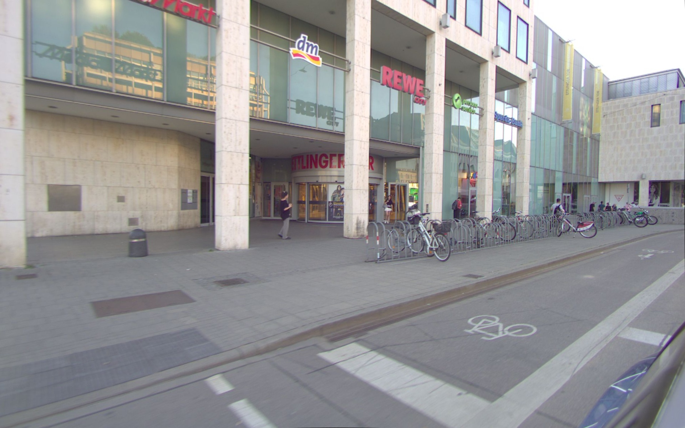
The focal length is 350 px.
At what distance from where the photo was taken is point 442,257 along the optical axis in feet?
28.8

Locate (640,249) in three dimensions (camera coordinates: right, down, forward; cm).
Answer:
(952, 120, 1113)

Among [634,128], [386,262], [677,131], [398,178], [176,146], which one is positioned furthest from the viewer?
[634,128]

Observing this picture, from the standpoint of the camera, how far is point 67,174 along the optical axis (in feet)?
41.5

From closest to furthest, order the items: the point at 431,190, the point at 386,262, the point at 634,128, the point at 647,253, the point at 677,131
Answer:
1. the point at 386,262
2. the point at 647,253
3. the point at 431,190
4. the point at 677,131
5. the point at 634,128

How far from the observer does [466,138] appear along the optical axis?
24462mm

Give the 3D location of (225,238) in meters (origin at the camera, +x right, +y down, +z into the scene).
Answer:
(-3.28, 0.81, 10.33)

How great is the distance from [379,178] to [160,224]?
1305 centimetres

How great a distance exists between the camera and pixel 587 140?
40.9 metres

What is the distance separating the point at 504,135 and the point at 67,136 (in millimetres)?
27662

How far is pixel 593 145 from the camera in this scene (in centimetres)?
4241

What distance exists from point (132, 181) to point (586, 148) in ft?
171

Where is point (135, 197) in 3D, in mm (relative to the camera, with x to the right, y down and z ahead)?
(-8117, -497, 14178)

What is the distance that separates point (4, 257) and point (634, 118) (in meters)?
56.1

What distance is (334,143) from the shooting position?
18.7 m

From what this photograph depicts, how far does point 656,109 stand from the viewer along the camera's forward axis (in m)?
41.0

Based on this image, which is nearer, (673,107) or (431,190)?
(431,190)

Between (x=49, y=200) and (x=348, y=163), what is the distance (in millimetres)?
10620

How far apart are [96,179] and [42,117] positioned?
251 cm

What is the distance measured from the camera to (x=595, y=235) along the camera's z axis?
1461 cm

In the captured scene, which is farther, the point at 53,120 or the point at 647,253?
the point at 53,120

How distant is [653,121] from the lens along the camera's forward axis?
41.0 meters
